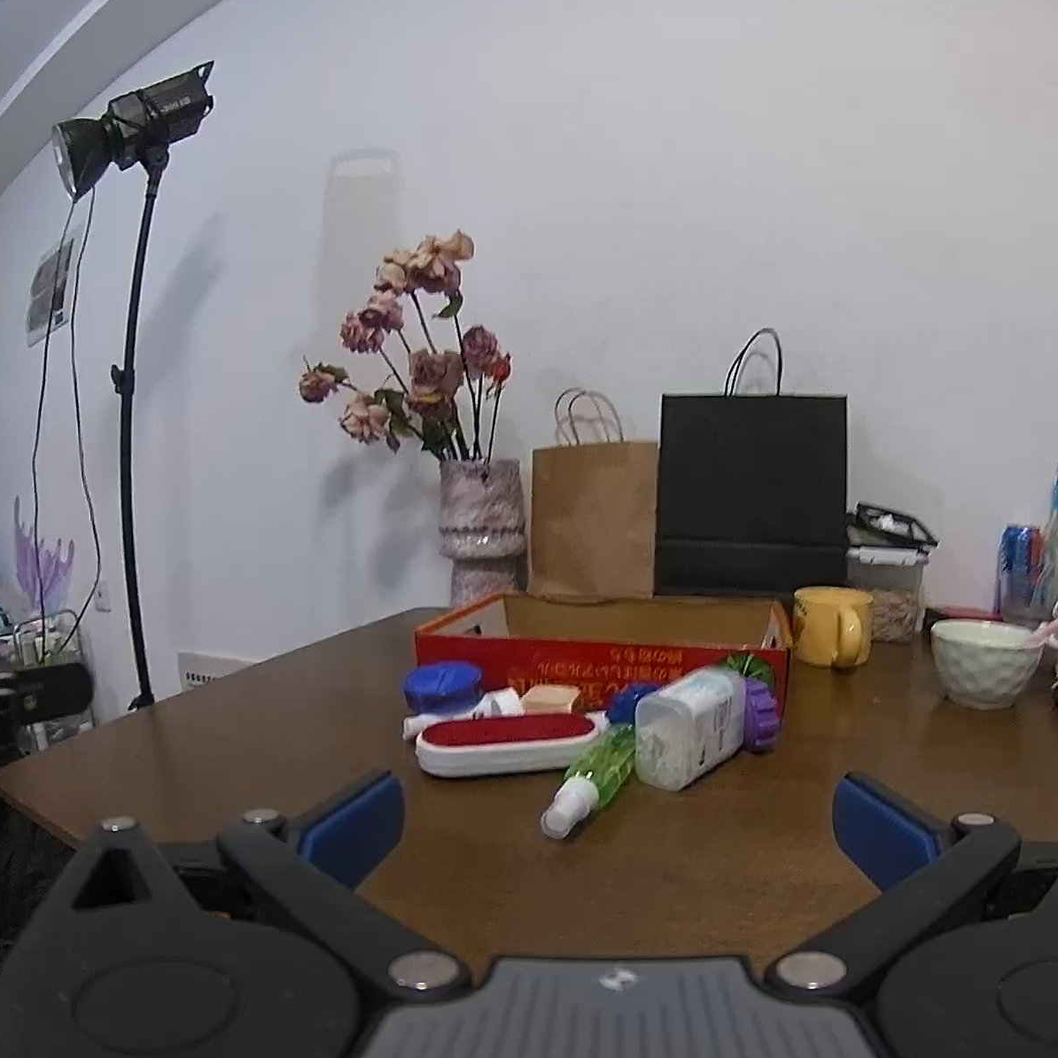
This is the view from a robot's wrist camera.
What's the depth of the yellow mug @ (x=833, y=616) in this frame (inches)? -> Estimated at 27.6 inches.
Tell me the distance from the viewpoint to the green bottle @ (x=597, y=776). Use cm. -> 39.6 centimetres or so.
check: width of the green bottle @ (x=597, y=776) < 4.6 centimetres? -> yes
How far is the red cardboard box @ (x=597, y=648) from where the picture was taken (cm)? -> Close to 54.0 centimetres.
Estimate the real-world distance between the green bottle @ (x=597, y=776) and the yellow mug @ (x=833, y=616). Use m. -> Just about 0.406 metres.
